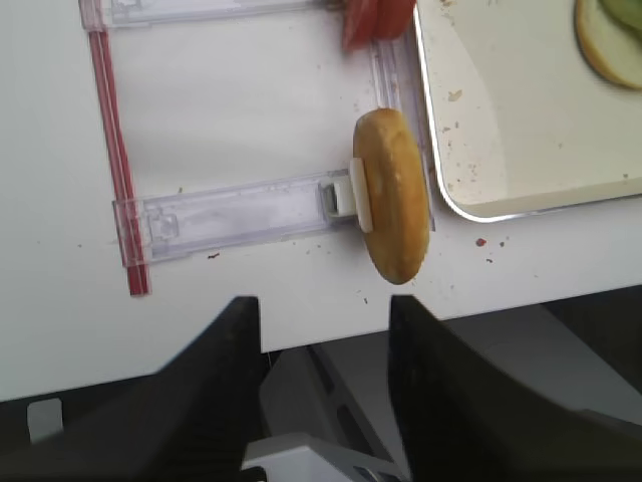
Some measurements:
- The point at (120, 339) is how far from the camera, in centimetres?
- 29.1 cm
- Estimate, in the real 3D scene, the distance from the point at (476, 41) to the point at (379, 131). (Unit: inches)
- 5.4 in
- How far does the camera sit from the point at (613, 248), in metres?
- 0.334 m
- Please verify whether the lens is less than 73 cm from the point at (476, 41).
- Yes
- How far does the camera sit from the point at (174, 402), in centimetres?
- 7.2 cm
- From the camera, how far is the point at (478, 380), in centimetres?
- 7.9 cm
